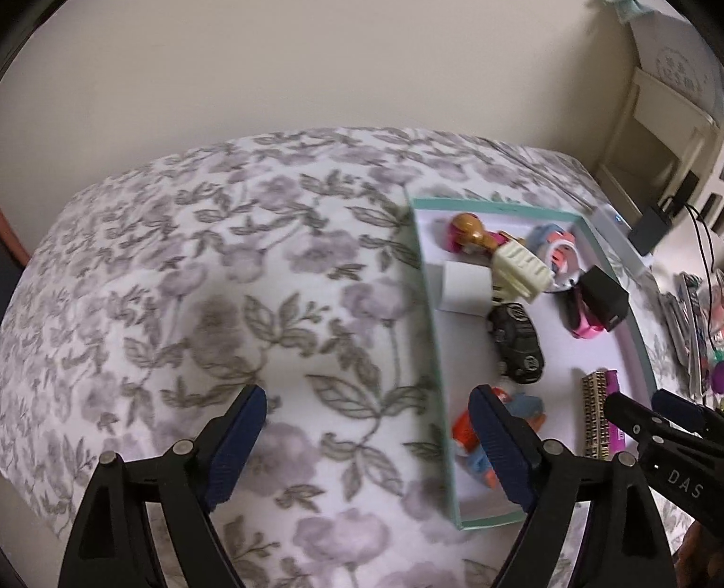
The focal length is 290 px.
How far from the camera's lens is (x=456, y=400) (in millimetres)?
200

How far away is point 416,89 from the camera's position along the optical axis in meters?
0.399

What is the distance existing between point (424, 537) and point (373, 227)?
28.8 cm

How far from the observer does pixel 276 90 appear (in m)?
0.399

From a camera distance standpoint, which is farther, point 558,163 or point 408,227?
point 558,163

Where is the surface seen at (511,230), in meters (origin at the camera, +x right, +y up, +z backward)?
(0.172, 0.076, -0.299)

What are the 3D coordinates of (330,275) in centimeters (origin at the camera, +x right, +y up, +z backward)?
(-2.9, 1.8, -26.9)

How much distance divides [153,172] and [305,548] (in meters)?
0.635

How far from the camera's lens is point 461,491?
0.161 m

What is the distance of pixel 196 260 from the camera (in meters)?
0.287

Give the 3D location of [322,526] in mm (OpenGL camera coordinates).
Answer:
(-28, -159, -151)

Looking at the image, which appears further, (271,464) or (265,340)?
(265,340)

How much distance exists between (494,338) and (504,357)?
2.7 cm

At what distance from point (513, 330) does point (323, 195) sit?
260 millimetres

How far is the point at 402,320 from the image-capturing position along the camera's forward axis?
24.2cm

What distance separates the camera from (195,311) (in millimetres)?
251

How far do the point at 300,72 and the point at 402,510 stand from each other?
58.2 cm

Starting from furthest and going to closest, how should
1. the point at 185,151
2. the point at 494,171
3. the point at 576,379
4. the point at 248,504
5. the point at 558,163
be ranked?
the point at 185,151, the point at 558,163, the point at 494,171, the point at 576,379, the point at 248,504

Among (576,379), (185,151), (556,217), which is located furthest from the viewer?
(185,151)

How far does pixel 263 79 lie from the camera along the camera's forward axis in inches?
14.99

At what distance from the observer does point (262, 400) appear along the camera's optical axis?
0.343 feet

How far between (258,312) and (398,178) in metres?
0.242

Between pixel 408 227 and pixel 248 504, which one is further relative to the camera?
pixel 408 227
